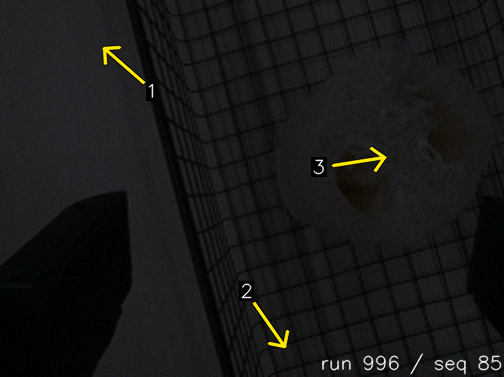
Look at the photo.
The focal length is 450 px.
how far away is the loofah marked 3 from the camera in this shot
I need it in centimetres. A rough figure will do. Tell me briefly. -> Maybe 14 cm.
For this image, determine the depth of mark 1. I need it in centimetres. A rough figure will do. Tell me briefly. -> The depth is 23 cm.
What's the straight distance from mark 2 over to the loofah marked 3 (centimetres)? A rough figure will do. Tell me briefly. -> Somewhere around 12 cm.
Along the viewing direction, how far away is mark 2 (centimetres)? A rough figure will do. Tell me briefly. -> About 22 cm.
